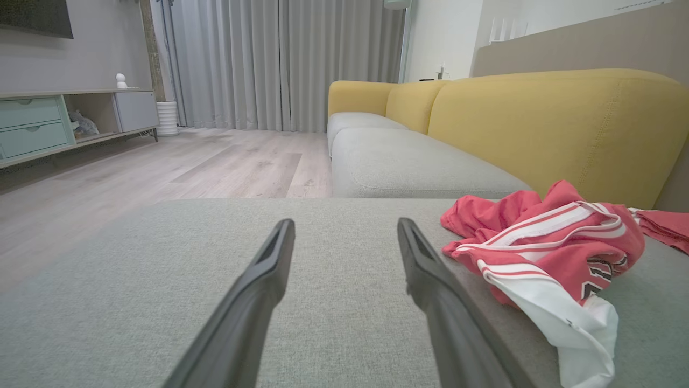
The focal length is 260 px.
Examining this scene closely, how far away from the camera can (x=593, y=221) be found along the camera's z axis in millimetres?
249

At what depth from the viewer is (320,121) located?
3.633 m

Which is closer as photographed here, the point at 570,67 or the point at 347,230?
the point at 347,230

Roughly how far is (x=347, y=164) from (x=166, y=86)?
3252 mm

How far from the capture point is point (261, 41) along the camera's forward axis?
126.62 inches

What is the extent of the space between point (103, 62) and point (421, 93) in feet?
9.060

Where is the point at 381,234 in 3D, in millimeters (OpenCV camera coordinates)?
(50, 39, 356)

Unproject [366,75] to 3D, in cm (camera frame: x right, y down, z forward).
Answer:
(29.3, -173.1, 346.6)

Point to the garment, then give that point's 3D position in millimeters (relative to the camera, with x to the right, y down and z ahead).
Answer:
[548,247], at (190, 39, 239)

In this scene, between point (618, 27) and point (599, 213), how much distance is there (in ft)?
3.586

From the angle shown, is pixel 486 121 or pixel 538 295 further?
pixel 486 121

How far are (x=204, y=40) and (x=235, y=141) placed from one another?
1.519 metres

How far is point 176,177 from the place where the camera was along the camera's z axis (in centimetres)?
167.6

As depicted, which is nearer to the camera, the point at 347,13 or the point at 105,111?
the point at 105,111

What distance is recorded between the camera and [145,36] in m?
2.589

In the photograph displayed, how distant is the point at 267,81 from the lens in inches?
133.46

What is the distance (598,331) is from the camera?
193 millimetres

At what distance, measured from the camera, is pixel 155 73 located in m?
2.695
